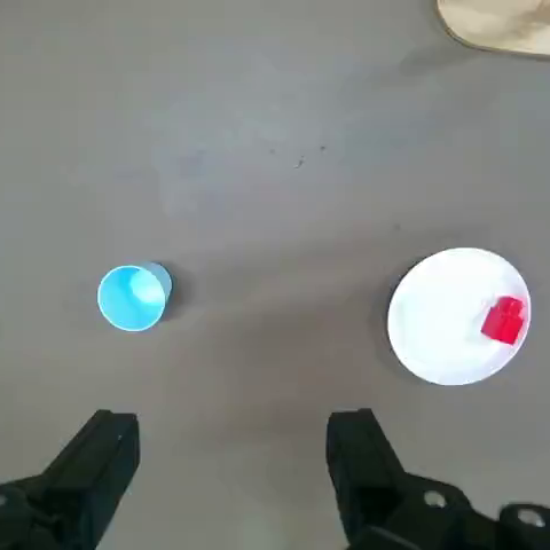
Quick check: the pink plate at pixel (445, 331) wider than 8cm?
yes

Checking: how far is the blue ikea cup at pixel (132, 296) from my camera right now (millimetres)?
566mm

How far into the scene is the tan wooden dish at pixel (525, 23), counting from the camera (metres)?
0.505m

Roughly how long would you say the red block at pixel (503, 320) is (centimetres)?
6.1cm

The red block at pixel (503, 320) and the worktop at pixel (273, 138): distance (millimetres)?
367mm

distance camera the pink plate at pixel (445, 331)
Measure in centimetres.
57.8cm

